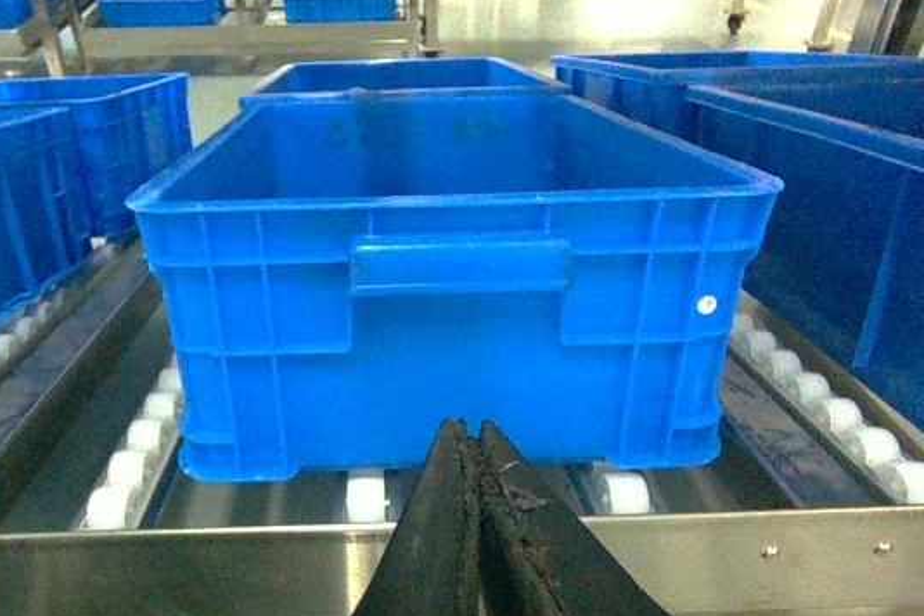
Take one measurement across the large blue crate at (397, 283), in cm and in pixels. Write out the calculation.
Physical size ≈ 28.7 cm
Endpoints: (164, 291), (740, 272)
Size in pixels = sqrt((740 - 164)^2 + (291 - 272)^2) = 576 px
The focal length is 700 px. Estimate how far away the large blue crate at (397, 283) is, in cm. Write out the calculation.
Depth = focal length * physical size / size in pixels = 700 * 28.7 / 576 = 34.9 cm
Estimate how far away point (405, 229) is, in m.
0.325
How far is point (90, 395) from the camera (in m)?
0.539
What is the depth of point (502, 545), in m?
0.077
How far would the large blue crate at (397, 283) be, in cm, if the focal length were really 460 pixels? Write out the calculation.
Depth = focal length * physical size / size in pixels = 460 * 28.7 / 576 = 22.9 cm
